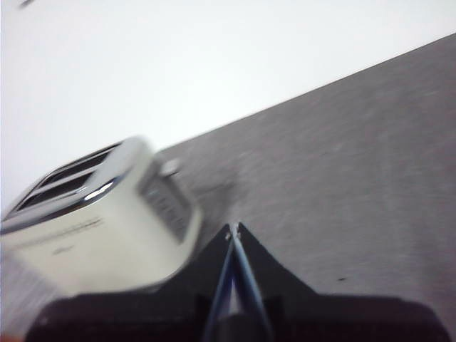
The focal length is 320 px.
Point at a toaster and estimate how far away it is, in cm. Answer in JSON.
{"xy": [93, 228], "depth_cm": 38.8}
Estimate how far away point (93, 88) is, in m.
0.830
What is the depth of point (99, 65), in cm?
79.0
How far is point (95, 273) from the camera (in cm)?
44.1
